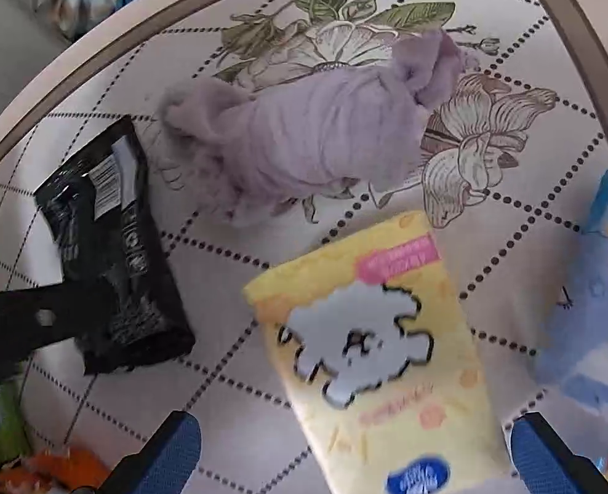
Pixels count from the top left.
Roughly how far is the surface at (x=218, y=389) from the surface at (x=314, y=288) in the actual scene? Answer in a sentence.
The direct distance between the surface at (x=218, y=389) and the surface at (x=314, y=288) works out to 9.0 centimetres.
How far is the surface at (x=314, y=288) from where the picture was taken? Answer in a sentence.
The surface at (x=314, y=288) sits 11.4 centimetres from the camera.
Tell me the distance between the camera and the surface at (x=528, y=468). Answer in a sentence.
The distance from the camera to the surface at (x=528, y=468) is 7.7 centimetres.
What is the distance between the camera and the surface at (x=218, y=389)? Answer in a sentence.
Seen from the camera, the surface at (x=218, y=389) lies at a depth of 17.0 centimetres.
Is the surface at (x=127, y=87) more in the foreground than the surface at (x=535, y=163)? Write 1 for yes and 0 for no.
0
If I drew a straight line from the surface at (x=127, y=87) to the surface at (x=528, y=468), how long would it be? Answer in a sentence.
Taking depth into account, the surface at (x=127, y=87) and the surface at (x=528, y=468) are 25.9 centimetres apart.
